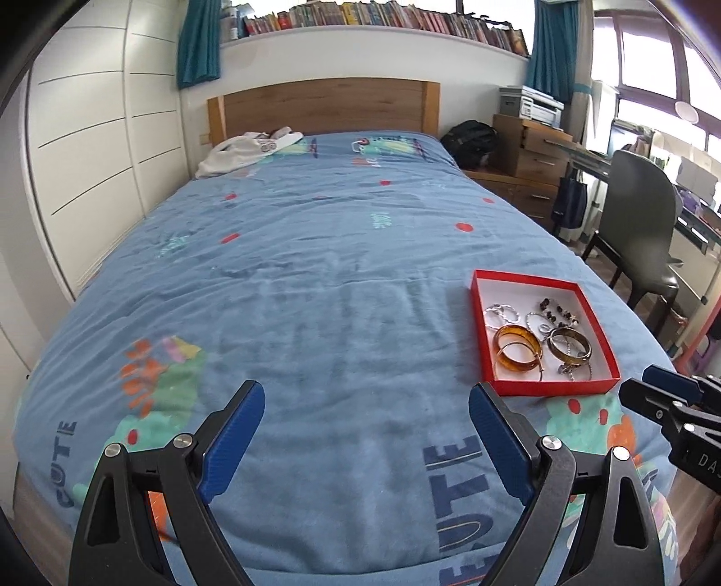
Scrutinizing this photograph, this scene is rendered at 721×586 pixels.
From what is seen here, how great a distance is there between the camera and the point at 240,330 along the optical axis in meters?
0.364

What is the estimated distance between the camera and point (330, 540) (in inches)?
7.00

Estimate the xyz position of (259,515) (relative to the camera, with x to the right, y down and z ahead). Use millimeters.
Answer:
(-98, 191, 188)

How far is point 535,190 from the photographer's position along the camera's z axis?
1.545 metres

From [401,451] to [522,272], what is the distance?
406mm

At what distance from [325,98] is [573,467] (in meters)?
1.955

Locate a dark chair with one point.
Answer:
(640, 226)

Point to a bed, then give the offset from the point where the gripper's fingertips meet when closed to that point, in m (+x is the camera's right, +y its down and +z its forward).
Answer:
[316,280], offset (-0.081, -0.078, 0.313)

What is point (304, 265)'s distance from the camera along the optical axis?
477mm

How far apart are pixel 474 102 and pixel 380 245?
5.929 feet

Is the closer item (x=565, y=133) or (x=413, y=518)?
(x=413, y=518)

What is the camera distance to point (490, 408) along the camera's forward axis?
92 mm

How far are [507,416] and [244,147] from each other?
63.94 inches

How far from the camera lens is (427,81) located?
1.345 m

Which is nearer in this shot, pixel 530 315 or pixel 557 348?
pixel 557 348

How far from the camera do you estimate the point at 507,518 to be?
187 mm

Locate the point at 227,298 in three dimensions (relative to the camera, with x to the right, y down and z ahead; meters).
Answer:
(-0.225, -0.014, 0.411)

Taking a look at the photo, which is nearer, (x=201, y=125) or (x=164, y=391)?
(x=164, y=391)

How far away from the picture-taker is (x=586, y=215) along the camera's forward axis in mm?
1437
